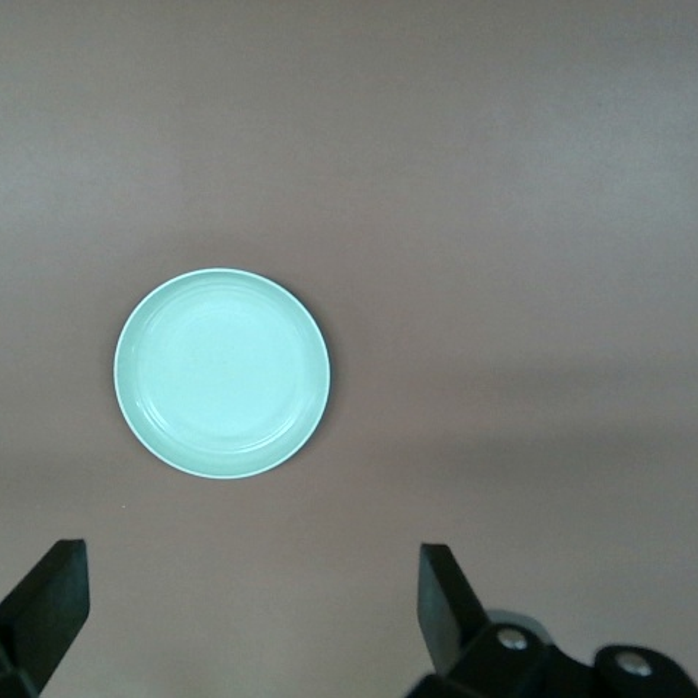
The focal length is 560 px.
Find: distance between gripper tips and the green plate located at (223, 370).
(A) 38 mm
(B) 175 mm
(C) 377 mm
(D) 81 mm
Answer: C
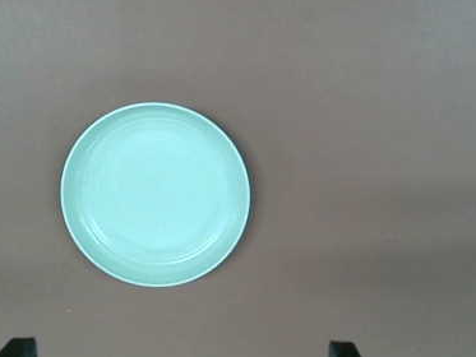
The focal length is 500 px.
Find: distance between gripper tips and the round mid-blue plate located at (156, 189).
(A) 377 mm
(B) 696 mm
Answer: A
